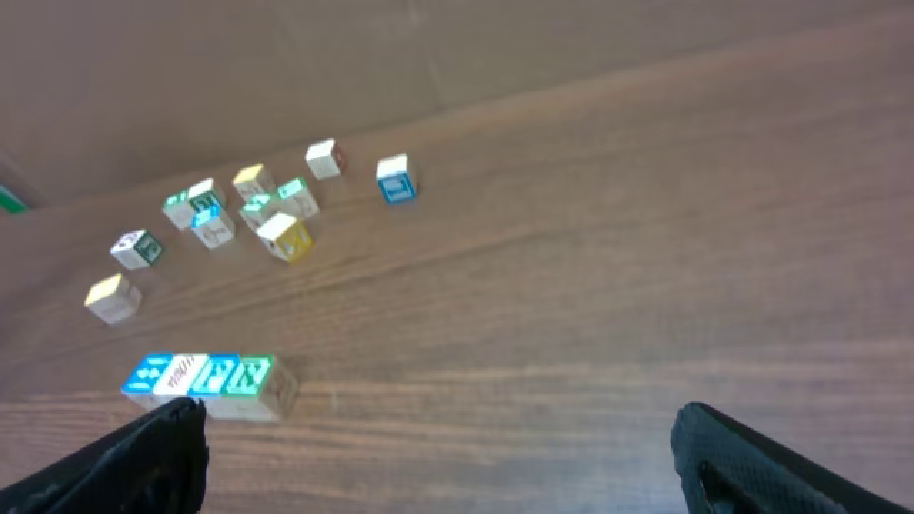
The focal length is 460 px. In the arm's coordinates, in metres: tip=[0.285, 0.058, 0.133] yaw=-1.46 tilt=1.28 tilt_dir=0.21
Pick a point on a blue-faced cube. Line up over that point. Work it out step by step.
Blue-faced cube: pixel (394, 176)
Spot straight below the gripper: below the picture
Error right in the picture ≈ -0.096 m
Error up in the picture ≈ 0.315 m
Picture right, in the arm's axes = (cos(yaw), sin(yaw)) = (cos(-1.46), sin(-1.46)) = (0.111, -0.994)
Picture up, in the arm's axes = (-sin(yaw), cos(yaw)) = (0.994, 0.111)
Move = error right × picture right + error up × picture up = -0.096 × (0.111, -0.994) + 0.315 × (0.994, 0.111) = (0.302, 0.130) m
New position = tip + move = (0.285, 0.058) + (0.302, 0.130) = (0.587, 0.188) m
Distance to move = √(0.302² + 0.130²) = 0.329 m
Lined up before the move (within 0.02 m)? 0.329 ≥ 0.02, so no
